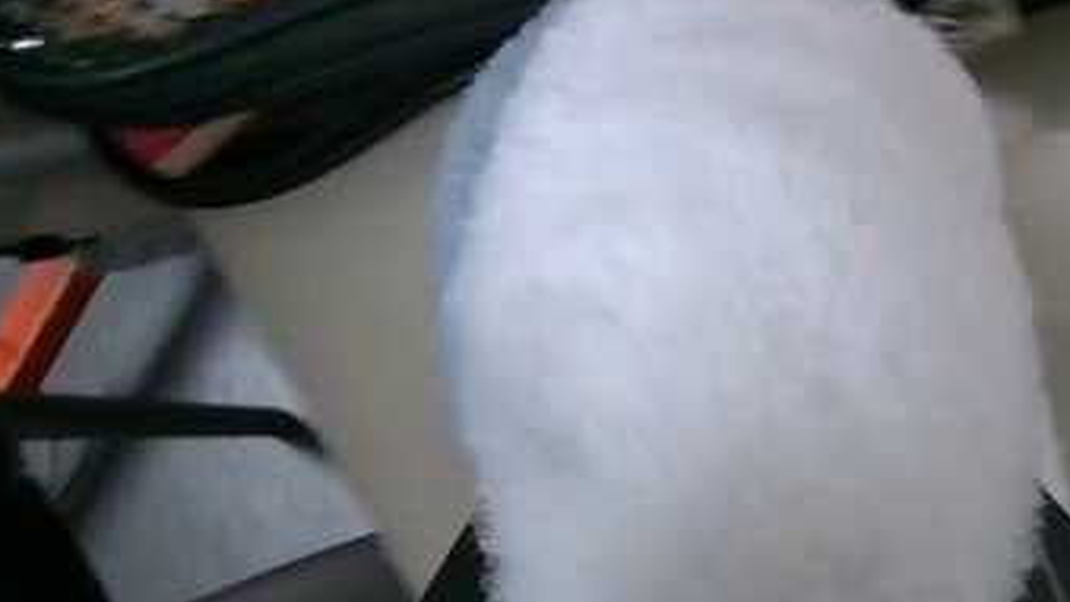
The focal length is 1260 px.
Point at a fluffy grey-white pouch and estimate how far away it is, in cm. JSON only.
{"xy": [739, 407], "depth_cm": 5.9}
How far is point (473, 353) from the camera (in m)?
0.062
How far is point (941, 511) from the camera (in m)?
0.061
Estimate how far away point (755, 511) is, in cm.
5.8
